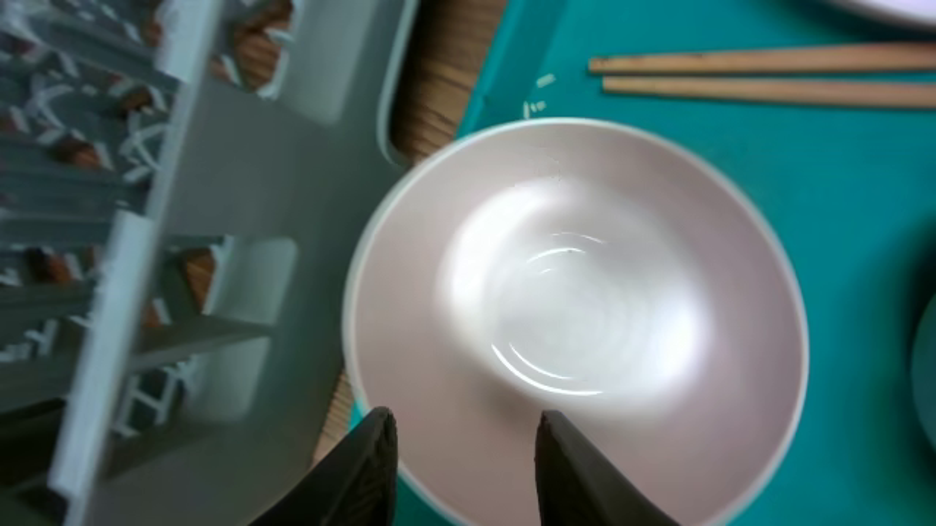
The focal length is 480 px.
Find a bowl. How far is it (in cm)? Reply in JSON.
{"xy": [574, 285], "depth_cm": 16.2}
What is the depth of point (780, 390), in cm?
12.0
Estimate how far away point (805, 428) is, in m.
0.154
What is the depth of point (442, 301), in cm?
15.8
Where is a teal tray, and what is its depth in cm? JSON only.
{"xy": [834, 167], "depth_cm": 14.9}
